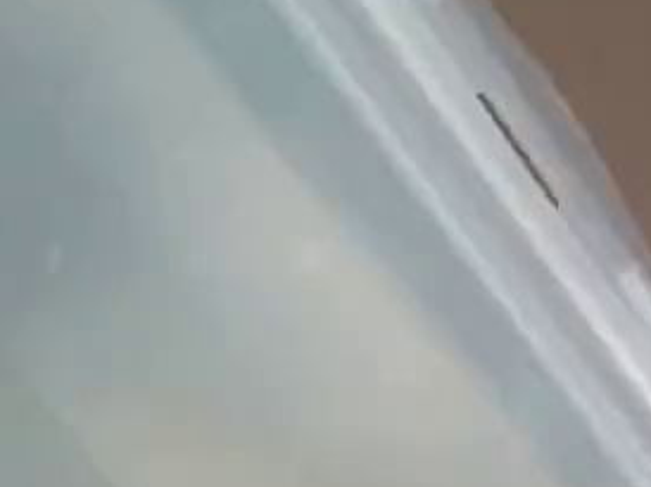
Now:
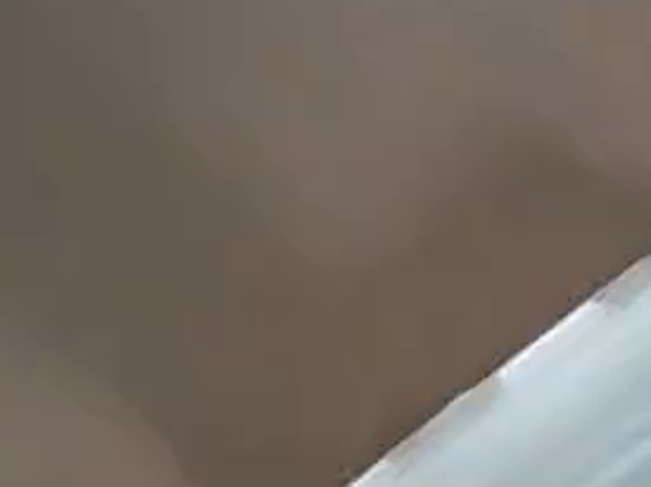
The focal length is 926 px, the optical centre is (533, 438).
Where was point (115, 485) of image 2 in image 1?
out of view
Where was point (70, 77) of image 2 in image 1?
out of view
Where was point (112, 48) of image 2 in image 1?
out of view
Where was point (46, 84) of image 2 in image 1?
out of view
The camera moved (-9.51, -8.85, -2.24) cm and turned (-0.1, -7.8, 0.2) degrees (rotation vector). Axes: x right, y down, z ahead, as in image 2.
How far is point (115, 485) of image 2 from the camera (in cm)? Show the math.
In image 1: out of view, so can't triangulate
Depth by eye ≈ 29.5 cm
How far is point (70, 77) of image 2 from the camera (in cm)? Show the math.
In image 1: out of view, so can't triangulate
Depth by eye ≈ 26.2 cm
